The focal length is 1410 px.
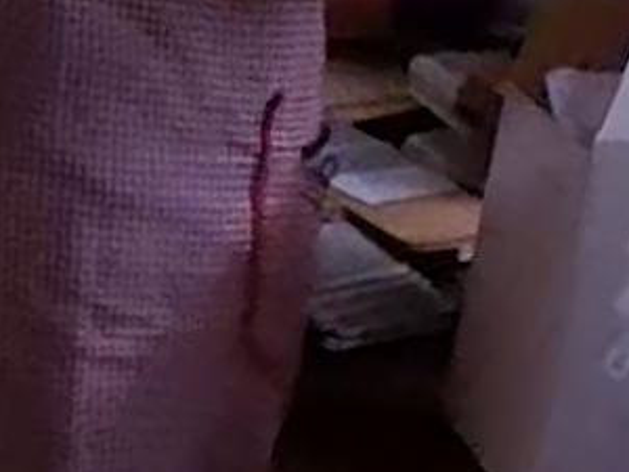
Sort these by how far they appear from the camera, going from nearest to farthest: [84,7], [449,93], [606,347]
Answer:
[84,7], [606,347], [449,93]

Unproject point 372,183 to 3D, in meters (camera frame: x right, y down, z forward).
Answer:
(0.047, -0.044, 1.172)

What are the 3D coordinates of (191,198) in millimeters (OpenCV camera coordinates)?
(-73, -22, 828)

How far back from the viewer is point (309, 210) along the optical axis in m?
0.890

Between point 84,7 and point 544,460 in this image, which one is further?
point 544,460

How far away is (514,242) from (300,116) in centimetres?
15.8

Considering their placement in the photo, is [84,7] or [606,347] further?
[606,347]

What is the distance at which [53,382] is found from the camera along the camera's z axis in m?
0.815

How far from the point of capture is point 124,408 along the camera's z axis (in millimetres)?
836

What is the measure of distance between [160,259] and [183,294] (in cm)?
2.9

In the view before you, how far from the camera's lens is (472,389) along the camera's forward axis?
0.944m

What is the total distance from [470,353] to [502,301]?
0.052 m

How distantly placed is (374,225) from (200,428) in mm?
328

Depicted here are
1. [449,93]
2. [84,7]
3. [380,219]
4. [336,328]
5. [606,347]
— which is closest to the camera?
[84,7]

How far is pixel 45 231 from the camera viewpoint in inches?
31.37

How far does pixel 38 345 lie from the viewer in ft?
2.663

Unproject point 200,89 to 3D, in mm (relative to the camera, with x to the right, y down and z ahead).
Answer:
(-67, -86, 815)

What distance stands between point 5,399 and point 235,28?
0.255m

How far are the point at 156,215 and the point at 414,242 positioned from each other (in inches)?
15.14

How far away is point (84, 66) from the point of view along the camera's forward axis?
77.6cm

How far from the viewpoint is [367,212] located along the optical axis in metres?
1.150

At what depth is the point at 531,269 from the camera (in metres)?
0.882
